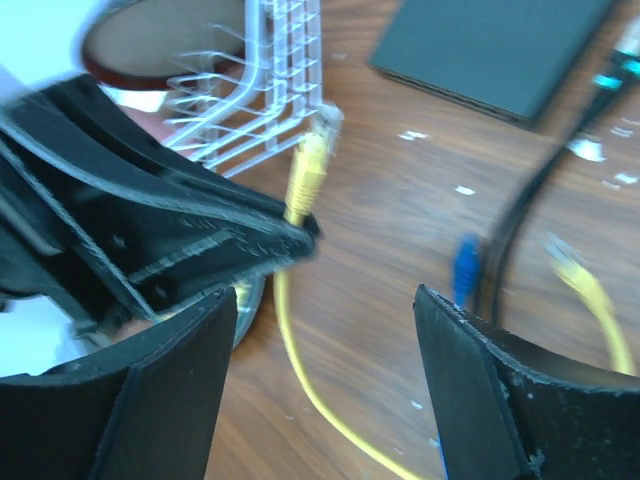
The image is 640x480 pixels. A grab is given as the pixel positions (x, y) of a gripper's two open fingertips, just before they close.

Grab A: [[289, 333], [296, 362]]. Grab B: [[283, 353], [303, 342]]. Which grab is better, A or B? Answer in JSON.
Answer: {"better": "B", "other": "too_narrow"}

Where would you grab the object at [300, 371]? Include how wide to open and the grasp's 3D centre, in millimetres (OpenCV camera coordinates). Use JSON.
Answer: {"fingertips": [[277, 332], [303, 324]], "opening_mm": 35, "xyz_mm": [-35, 77, 369]}

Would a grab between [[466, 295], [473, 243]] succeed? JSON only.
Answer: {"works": false, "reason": "too_narrow"}

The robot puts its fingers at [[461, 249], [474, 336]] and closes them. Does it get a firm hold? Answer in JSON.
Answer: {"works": false, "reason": "finger_hits_object"}

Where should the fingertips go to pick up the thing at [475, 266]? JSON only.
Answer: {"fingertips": [[445, 268], [497, 270]]}

